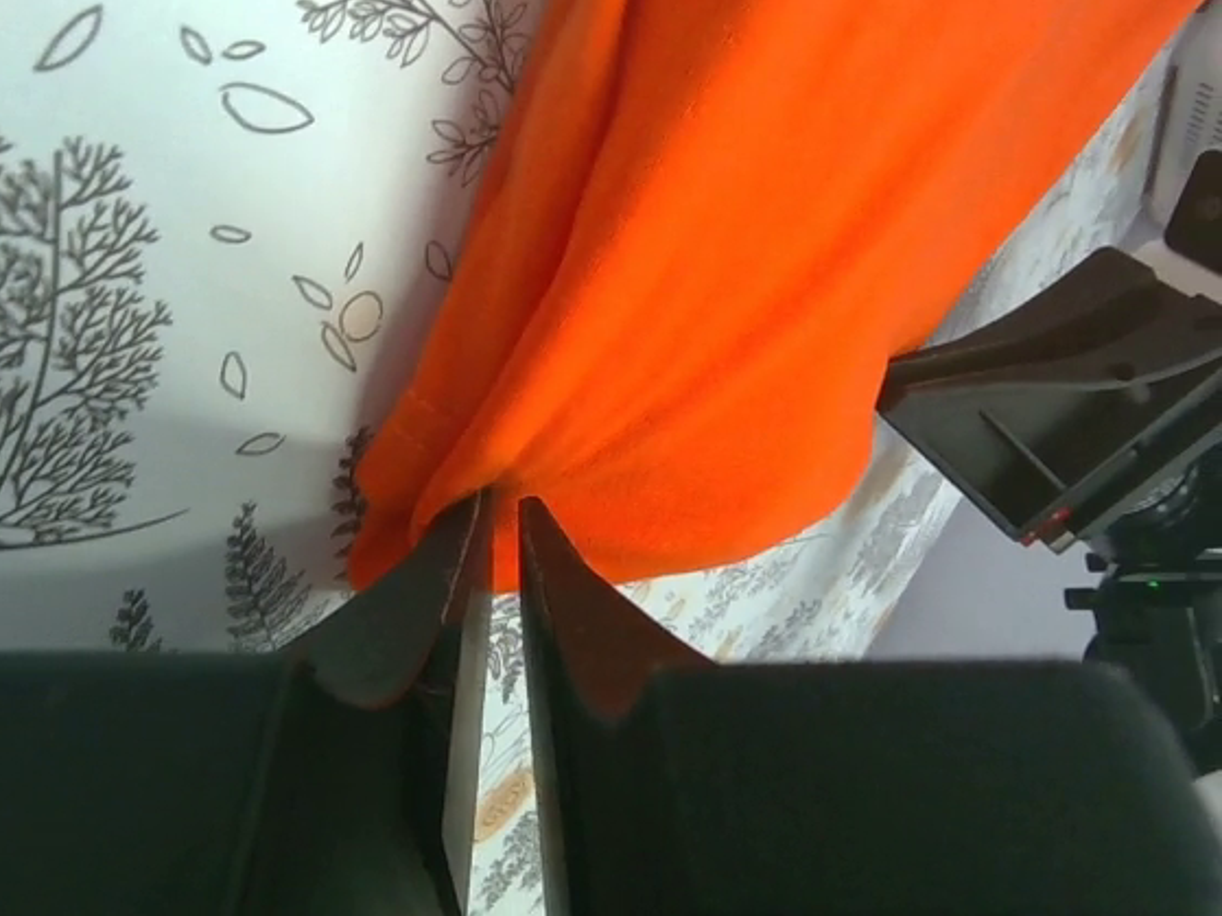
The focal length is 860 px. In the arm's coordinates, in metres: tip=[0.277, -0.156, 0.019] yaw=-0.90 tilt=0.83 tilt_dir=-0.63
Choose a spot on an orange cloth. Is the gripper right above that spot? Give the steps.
Orange cloth: pixel (807, 86)
Where the gripper would land: (497, 509)
Gap right in the picture ≈ 0.067 m
Gap up in the picture ≈ 0.059 m
Picture right, in the arm's axes = (cos(yaw), sin(yaw)) = (cos(-0.90), sin(-0.90)) = (0.622, -0.783)
Picture up, in the arm's axes = (-sin(yaw), cos(yaw)) = (0.783, 0.622)
Move = gap right × picture right + gap up × picture up = 0.067 × (0.622, -0.783) + 0.059 × (0.783, 0.622) = (0.088, -0.016) m
New position = tip + move = (0.277, -0.156) + (0.088, -0.016) = (0.365, -0.172) m
Length of the move = √(0.088² + (-0.016)²) = 0.089 m
Lined up (within 0.02 m)? 0.089 ≥ 0.02, so no
